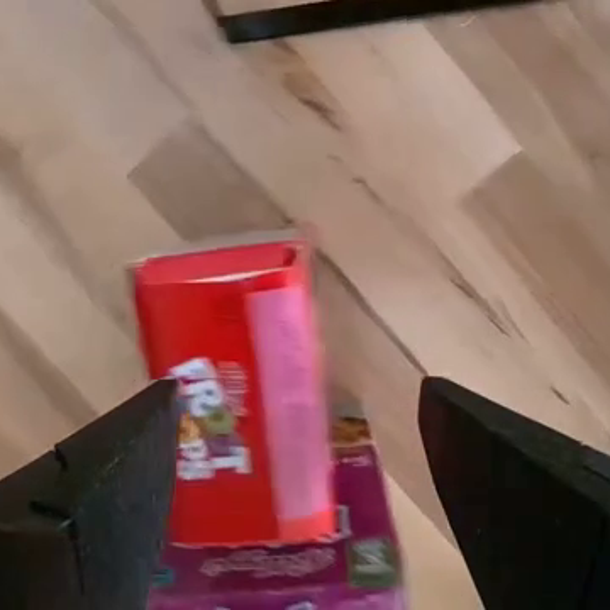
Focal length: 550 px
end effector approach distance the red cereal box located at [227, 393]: 0.015 meters.
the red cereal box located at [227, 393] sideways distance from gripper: Left by 0.016 meters.
